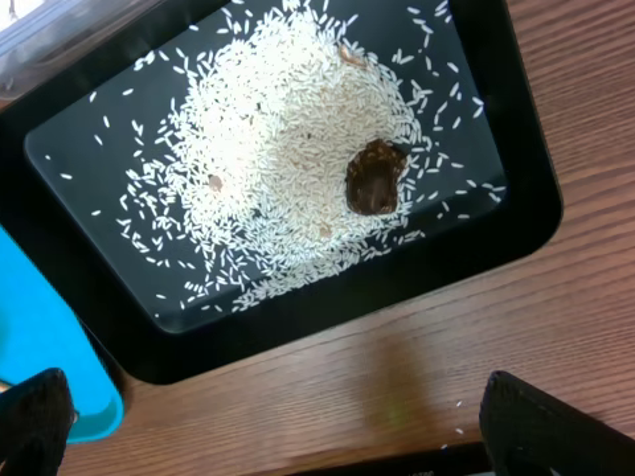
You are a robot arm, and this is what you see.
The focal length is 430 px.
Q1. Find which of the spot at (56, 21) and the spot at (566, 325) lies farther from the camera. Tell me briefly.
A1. It would be the spot at (566, 325).

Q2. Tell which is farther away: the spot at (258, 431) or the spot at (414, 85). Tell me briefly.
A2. The spot at (258, 431) sits farther back.

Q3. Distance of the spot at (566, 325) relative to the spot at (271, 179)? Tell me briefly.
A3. About 21.7 cm apart.

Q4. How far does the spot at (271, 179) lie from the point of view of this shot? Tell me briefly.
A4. Somewhere near 24.9 cm.

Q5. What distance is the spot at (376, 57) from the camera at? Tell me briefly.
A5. It's roughly 22.2 cm from the lens.

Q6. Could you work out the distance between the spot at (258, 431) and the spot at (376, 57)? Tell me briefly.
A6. 29.4 cm

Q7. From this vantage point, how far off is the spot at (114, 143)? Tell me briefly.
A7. Around 24.1 cm.

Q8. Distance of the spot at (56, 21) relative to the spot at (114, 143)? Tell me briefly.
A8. About 11.7 cm, straight-line.

